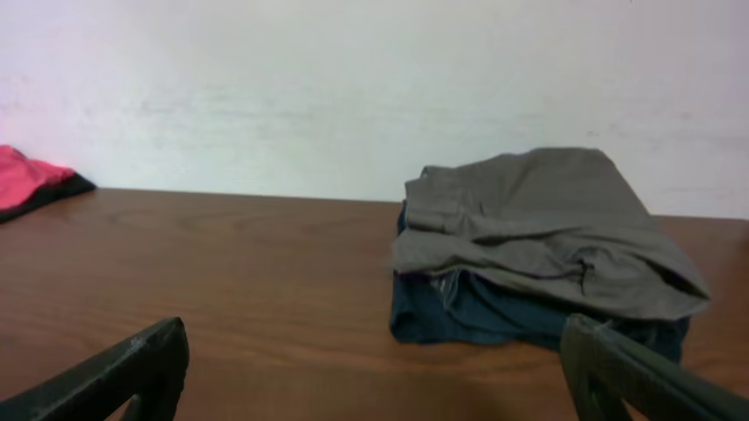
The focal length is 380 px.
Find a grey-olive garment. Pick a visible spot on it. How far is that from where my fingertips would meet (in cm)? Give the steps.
Where the fingertips would meet: pixel (370, 348), depth ≈ 9.5 cm
Grey-olive garment: pixel (493, 227), depth ≈ 34.3 cm
Ahead = object depth − fingertip depth = 34.3 − 9.5 = 24.8 cm
Right of the fingertips ≈ 11.1 cm
Down from the fingertips ≈ -1.8 cm
Straight-line distance = √(ahead² + right² + down²) = √(24.8² + 11.1² + (-1.8)²) = 27.2 cm
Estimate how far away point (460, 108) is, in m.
0.560
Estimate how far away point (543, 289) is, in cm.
30.8
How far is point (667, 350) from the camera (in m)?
0.311
